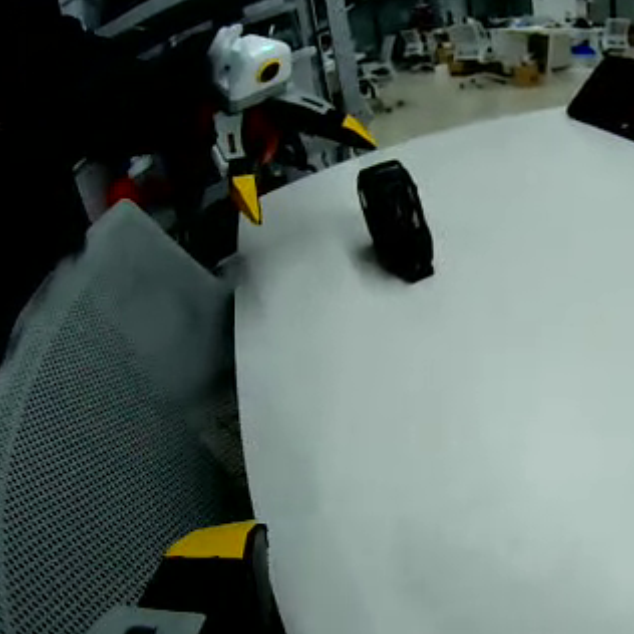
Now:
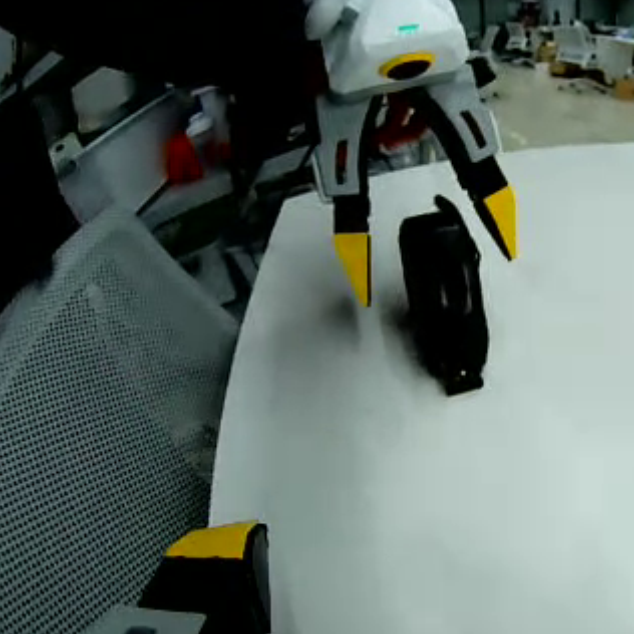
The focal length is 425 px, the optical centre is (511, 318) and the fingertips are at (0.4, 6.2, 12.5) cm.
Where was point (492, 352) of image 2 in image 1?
[437, 250]
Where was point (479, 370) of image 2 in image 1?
[429, 262]
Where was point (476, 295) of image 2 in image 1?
[419, 212]
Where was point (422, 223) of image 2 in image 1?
[372, 170]
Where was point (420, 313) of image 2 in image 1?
[379, 236]
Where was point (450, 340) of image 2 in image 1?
[405, 247]
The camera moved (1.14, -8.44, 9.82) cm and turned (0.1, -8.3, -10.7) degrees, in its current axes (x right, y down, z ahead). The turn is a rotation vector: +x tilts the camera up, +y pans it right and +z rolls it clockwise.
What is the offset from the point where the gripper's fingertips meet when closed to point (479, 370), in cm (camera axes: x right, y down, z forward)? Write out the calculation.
Match in image 1: (429, 262)
Lens distortion: small
With the camera's turn undone = (429, 262) rotated by (-0.1, 8.3, 10.7) degrees = (503, 255)
Parallax in y = 255 - 370 = -115 px
Pixels from centre = 255 - 318 = -63 px
Depth = (focal length · move down - pixels from centre · move ahead) / parallax = (425 · (-8.44) - (-63) · 9.82) / (-115) = (-3587 - (-618.66)) / (-115) = -2968.34 / (-115) = 25.8 cm
Right of the camera = (x - centre x) · depth / focal length = (479 - 511) · 25.8 / 425 = -1.9 cm
Down from the camera = (y - centre y) · depth / focal length = (370 - 318) · 25.8 / 425 = 3.2 cm
From the fingertips = (right, down, depth) - fingertips = (-1.9, 3.2, 25.8) - (0.4, 6.2, 12.5) = (-2.3, -3.0, 13.3) cm
Is that point where the fingertips would close? no
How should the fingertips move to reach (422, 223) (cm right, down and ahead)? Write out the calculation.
Match in image 1: (372, 170)
Lens distortion: too large to triangulate
Depth by eye ≈ 26.0 cm
Right of the camera ≈ -5.7 cm
Down from the camera ≈ -6.0 cm
From the fingertips = (right, down, depth) - fingertips = (-5.7, -6.0, 26.0) - (0.4, 6.2, 12.5) = (-6.1, -12.2, 13.5) cm
Is that point where the fingertips would close? no
